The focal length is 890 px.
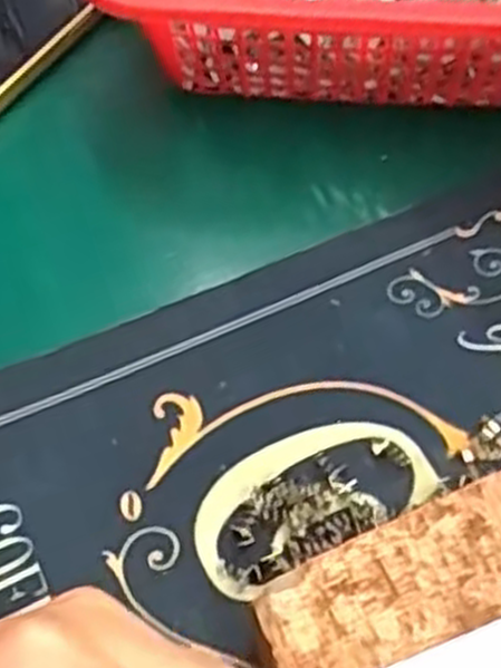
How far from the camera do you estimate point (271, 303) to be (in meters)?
0.333

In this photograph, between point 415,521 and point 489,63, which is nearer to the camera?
point 415,521

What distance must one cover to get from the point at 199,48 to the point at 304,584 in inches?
8.99

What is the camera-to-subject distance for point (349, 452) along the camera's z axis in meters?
0.297

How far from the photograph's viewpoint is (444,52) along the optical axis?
346 mm

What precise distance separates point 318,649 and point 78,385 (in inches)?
5.46

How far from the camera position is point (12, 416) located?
31.0 cm

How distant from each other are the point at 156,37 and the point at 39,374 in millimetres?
139

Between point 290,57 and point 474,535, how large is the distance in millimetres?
211

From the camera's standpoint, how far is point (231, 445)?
301 millimetres

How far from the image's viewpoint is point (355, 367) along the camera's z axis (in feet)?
1.029

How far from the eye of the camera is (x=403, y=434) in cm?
29.8

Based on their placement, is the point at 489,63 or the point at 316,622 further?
the point at 489,63

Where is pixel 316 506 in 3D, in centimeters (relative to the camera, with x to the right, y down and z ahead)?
(2.1, 5.5, 28.0)

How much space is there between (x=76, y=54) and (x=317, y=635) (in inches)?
11.64

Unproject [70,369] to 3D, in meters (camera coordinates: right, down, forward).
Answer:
(-0.064, 0.013, 0.319)

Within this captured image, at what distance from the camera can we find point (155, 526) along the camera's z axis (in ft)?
0.937

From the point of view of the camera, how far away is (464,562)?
0.749ft

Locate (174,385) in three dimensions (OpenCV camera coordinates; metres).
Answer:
(-0.026, 0.018, 0.315)

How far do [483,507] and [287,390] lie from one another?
9.4cm
